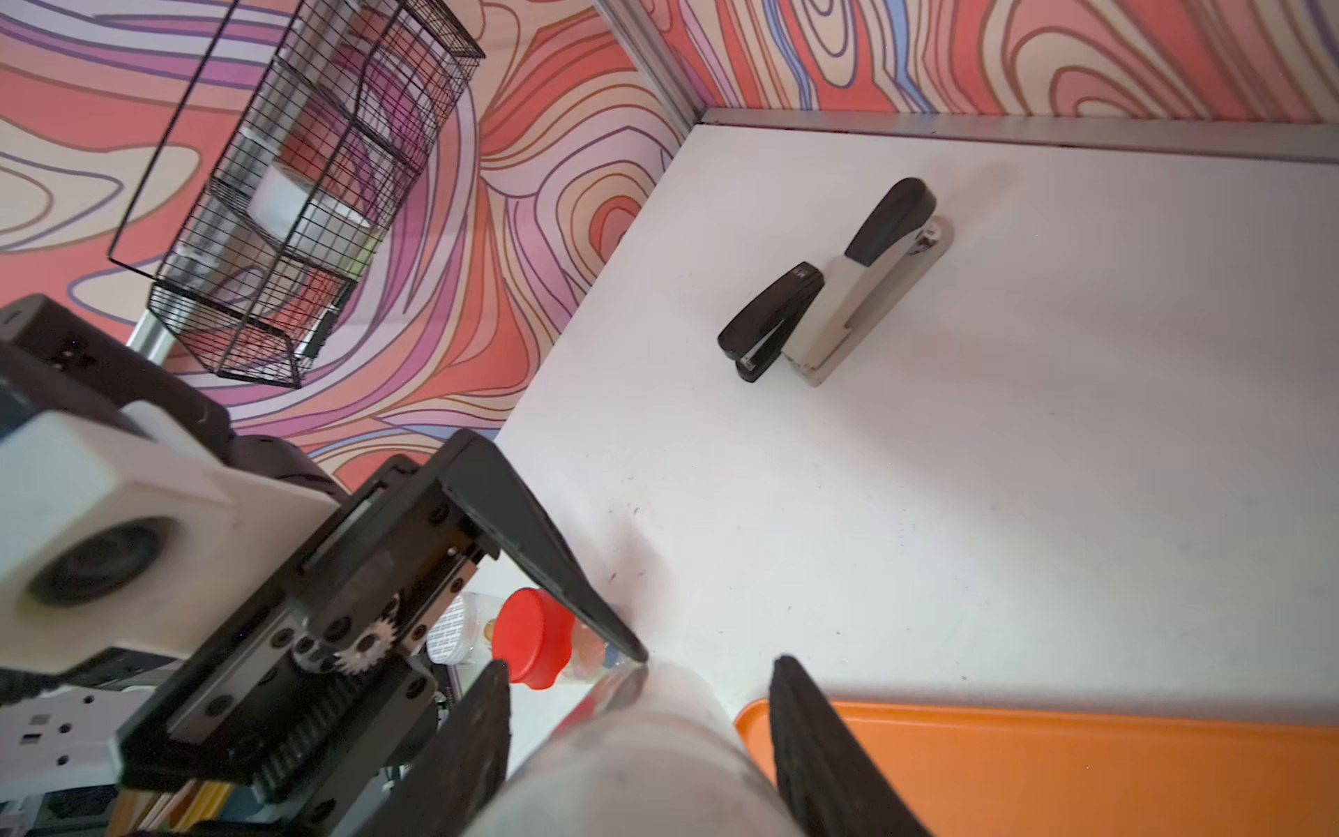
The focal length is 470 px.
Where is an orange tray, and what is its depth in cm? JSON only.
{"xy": [987, 771], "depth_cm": 24.5}
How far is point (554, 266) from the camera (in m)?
0.706
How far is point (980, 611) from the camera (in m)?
0.274
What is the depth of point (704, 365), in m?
0.486
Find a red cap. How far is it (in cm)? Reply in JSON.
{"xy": [532, 632], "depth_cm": 36.1}
